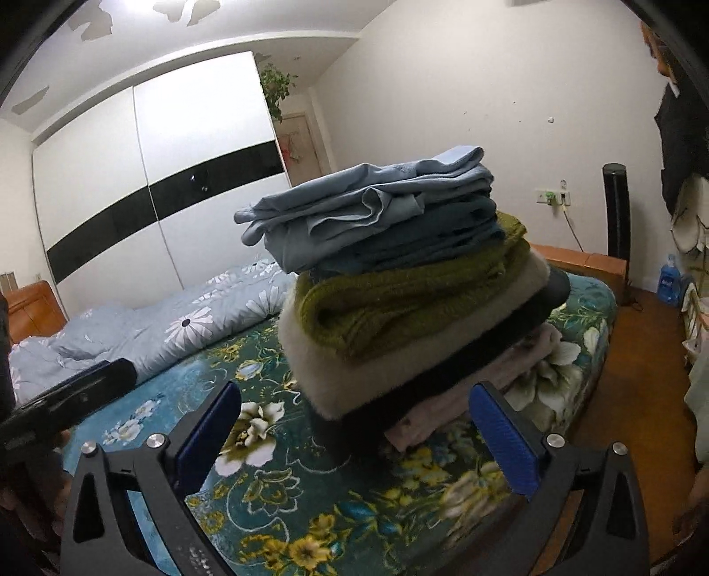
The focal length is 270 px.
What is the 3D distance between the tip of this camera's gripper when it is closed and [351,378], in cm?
11.1

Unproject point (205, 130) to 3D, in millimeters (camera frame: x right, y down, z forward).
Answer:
(-1078, -1271, 1453)

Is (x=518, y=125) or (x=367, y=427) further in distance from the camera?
(x=518, y=125)

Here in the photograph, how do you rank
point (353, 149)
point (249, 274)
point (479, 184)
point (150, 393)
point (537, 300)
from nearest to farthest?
point (479, 184)
point (537, 300)
point (150, 393)
point (249, 274)
point (353, 149)

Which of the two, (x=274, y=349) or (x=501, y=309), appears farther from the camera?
(x=274, y=349)

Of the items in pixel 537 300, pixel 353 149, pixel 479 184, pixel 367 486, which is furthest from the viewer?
pixel 353 149

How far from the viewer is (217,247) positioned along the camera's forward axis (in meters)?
1.747

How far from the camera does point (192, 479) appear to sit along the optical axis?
63 millimetres

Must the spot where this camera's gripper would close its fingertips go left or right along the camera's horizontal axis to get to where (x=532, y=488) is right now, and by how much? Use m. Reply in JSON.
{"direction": "right", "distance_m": 0.052}

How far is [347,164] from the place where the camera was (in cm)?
302.3

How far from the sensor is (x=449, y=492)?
0.730 ft

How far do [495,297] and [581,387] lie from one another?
0.218m

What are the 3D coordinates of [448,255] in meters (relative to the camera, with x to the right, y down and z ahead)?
(0.088, -0.046, 0.239)

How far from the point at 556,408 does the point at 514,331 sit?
129 mm

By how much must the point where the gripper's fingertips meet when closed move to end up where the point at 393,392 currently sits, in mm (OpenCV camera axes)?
(37, 47, 120)

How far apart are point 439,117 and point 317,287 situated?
7.035 ft

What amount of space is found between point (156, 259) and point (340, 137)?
2510mm

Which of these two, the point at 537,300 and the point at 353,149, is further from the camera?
the point at 353,149

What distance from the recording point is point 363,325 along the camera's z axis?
225 mm

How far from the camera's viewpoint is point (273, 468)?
0.298 m

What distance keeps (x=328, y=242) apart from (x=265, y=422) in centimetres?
31.5

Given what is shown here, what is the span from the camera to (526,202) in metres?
1.439

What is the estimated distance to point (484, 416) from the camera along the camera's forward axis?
96mm

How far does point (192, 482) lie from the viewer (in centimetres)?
6.3

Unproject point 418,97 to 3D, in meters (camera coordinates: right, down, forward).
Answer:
(0.525, -1.695, 1.695)

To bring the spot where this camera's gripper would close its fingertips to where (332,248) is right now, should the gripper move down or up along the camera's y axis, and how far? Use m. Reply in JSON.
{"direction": "up", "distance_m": 0.082}

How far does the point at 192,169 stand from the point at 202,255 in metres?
0.642
